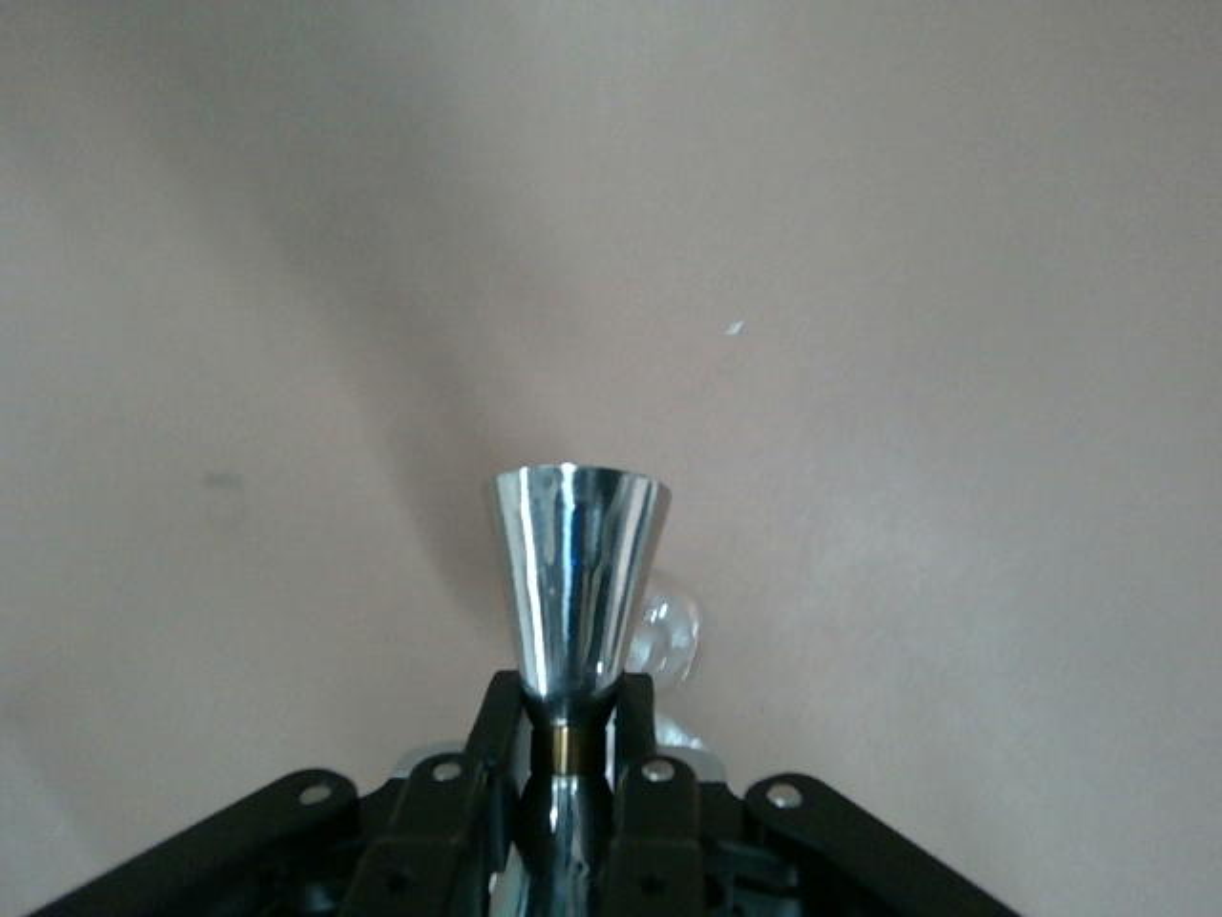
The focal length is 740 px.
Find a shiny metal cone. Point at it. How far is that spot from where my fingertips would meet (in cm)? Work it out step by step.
Where the fingertips would meet: at (570, 746), depth ≈ 16.4 cm
Shiny metal cone: at (579, 526), depth ≈ 14.9 cm
Forward = object depth − fingertip depth = 14.9 − 16.4 = -1.5 cm
Right of the fingertips ≈ 0.3 cm
Down from the fingertips ≈ -5.0 cm
Distance = √(forward² + right² + down²) = √((-1.5)² + 0.3² + (-5.0)²) = 5.2 cm
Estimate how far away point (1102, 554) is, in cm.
34.0
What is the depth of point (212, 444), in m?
0.344
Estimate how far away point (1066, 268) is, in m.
0.310
